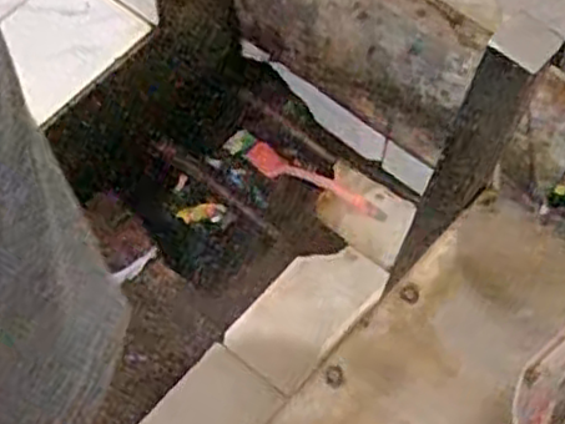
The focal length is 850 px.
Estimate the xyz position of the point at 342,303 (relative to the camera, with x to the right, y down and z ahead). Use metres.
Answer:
(0.103, 0.158, 1.461)

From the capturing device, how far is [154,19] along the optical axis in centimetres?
137.4

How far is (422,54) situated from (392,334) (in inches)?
26.22

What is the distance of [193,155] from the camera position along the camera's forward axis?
69.42 inches

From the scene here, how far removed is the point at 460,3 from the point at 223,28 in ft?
1.70

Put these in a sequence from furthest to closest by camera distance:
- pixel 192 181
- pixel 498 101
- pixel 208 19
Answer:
pixel 192 181
pixel 208 19
pixel 498 101

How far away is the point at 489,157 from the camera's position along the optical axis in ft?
4.33

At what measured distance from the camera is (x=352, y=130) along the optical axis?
5.089 ft

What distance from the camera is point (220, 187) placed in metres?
1.74

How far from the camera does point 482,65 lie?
1194 mm

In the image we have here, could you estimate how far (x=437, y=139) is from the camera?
138.1cm

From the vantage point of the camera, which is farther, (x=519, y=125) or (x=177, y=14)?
(x=177, y=14)

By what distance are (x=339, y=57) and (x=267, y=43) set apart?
0.17 meters

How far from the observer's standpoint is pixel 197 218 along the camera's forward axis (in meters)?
1.73

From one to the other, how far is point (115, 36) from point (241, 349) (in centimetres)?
55.6

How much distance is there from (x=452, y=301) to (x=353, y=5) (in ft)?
2.24

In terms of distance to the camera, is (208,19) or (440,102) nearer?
(440,102)

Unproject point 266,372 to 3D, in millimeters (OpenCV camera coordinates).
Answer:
(-27, 264, 1393)

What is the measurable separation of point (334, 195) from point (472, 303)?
2.840 ft

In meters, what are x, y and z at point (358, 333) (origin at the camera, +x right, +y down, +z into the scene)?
(0.062, 0.100, 0.696)

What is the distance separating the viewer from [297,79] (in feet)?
5.08

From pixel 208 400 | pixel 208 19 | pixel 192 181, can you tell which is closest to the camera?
pixel 208 400

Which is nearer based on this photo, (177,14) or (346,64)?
(346,64)
